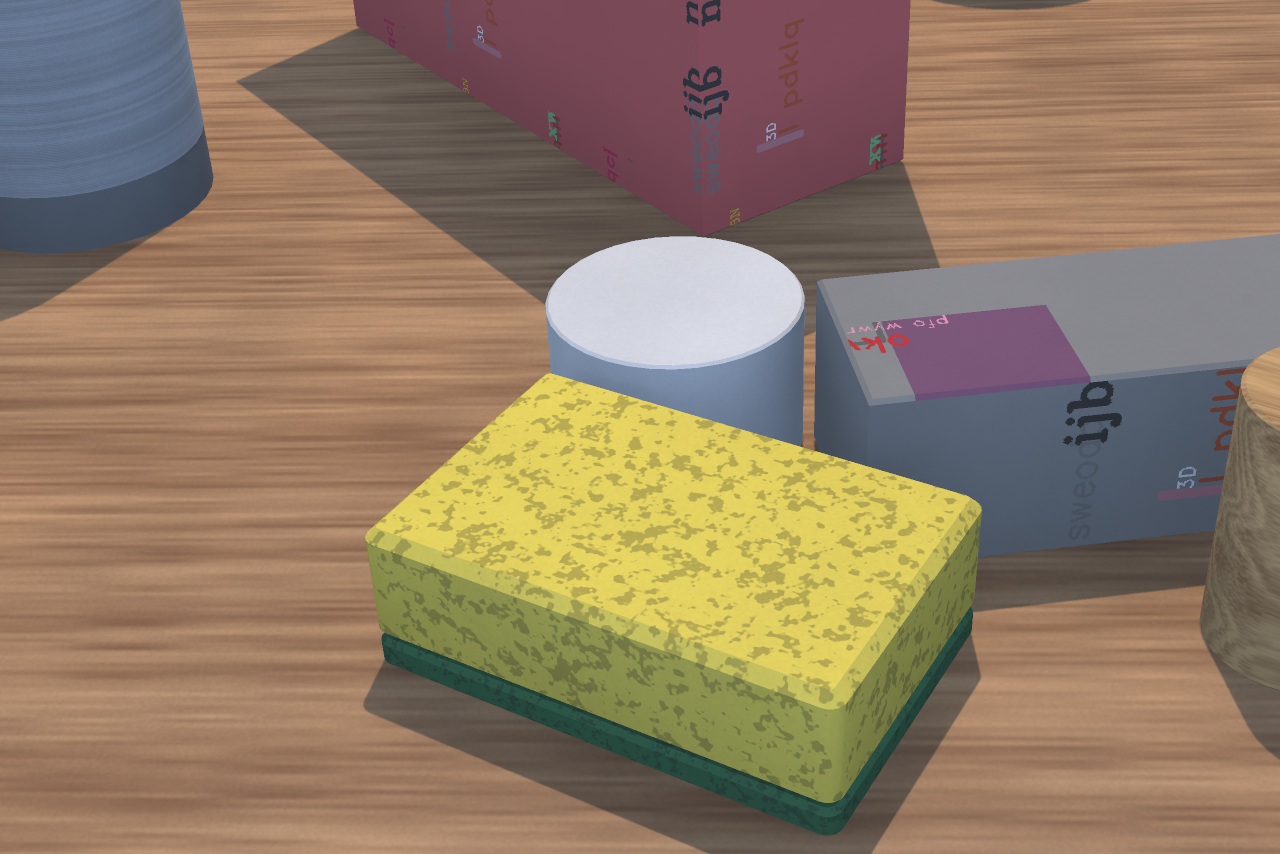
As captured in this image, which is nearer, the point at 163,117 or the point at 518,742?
the point at 518,742

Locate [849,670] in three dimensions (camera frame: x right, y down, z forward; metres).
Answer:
(0.030, 0.035, 0.262)

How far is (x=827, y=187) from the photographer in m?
0.449

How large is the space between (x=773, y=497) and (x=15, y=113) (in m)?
0.222

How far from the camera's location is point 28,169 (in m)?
0.426

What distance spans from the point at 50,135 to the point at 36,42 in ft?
0.075

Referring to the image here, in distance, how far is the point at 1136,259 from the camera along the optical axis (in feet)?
1.118

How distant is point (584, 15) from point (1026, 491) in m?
0.183

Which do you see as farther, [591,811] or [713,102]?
[713,102]

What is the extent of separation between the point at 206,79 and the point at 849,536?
0.308 meters

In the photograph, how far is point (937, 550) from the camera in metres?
0.285

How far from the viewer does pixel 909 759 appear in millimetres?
287

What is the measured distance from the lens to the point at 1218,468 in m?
0.323

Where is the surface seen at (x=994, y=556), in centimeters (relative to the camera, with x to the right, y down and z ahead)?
(6.4, 2.4, 32.8)

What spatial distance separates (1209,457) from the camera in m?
0.321

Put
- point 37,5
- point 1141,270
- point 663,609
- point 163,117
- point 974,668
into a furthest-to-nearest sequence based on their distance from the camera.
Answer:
1. point 163,117
2. point 37,5
3. point 1141,270
4. point 974,668
5. point 663,609

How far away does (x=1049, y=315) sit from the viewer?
325 mm
